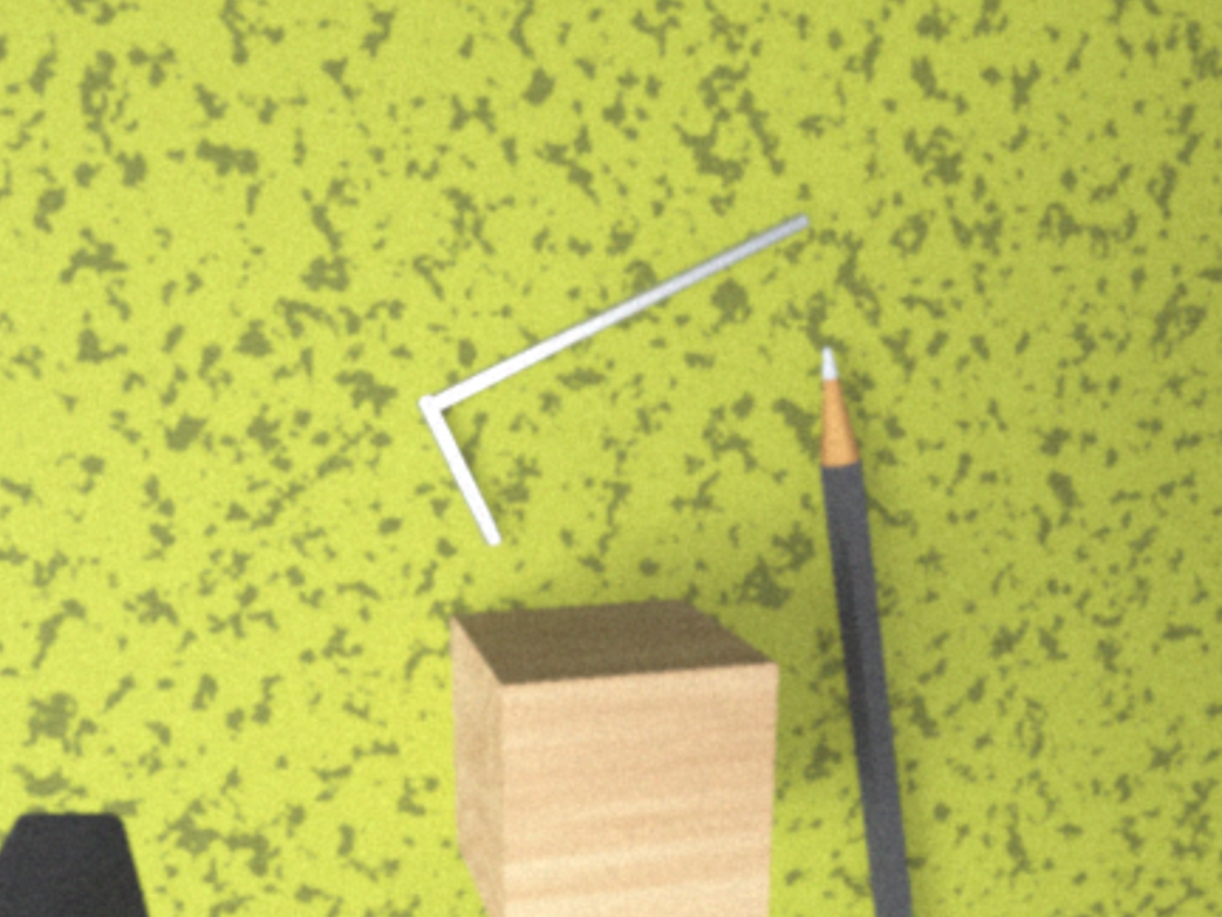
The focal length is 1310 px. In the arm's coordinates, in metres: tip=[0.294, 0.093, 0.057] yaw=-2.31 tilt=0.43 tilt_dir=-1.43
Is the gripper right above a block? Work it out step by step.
Block: pixel (612, 771)
Going straight down, the gripper lands at: (472, 586)
Error right in the picture ≈ 0.013 m
Error up in the picture ≈ -0.018 m
Picture right, in the arm's axes = (cos(yaw), sin(yaw)) = (cos(-2.31), sin(-2.31)) = (-0.674, -0.739)
Picture up, in the arm's axes = (-sin(yaw), cos(yaw)) = (0.739, -0.674)
Move = error right × picture right + error up × picture up = 0.013 × (-0.674, -0.739) + (-0.018) × (0.739, -0.674) = (-0.022, 0.003) m
New position = tip + move = (0.294, 0.093) + (-0.022, 0.003) = (0.272, 0.096) m
Length of the move = √((-0.022)² + 0.003²) = 0.022 m
Lined up (within 0.02 m)? 0.022 ≥ 0.02, so no
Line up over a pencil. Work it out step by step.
Pencil: pixel (866, 680)
Going straight down, the gripper lands at: (472, 586)
Error right in the picture ≈ 0.071 m
Error up in the picture ≈ -0.021 m
Picture right, in the arm's axes = (cos(yaw), sin(yaw)) = (cos(-2.31), sin(-2.31)) = (-0.674, -0.739)
Picture up, in the arm's axes = (-sin(yaw), cos(yaw)) = (0.739, -0.674)
Move = error right × picture right + error up × picture up = 0.071 × (-0.674, -0.739) + (-0.021) × (0.739, -0.674) = (-0.063, -0.038) m
New position = tip + move = (0.294, 0.093) + (-0.063, -0.038) = (0.231, 0.055) m
Length of the move = √((-0.063)² + (-0.038)²) = 0.074 m
Already lined up (within 0.02 m)? 0.074 ≥ 0.02, so no
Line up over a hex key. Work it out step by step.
Hex key: pixel (567, 338)
Going straight down, the gripper lands at: (472, 586)
Error right in the picture ≈ 0.017 m
Error up in the picture ≈ 0.041 m
Picture right, in the arm's axes = (cos(yaw), sin(yaw)) = (cos(-2.31), sin(-2.31)) = (-0.674, -0.739)
Picture up, in the arm's axes = (-sin(yaw), cos(yaw)) = (0.739, -0.674)
Move = error right × picture right + error up × picture up = 0.017 × (-0.674, -0.739) + 0.041 × (0.739, -0.674) = (0.019, -0.040) m
New position = tip + move = (0.294, 0.093) + (0.019, -0.040) = (0.313, 0.053) m
Length of the move = √(0.019² + (-0.040)²) = 0.044 m
Already lined up (within 0.02 m)? 0.044 ≥ 0.02, so no
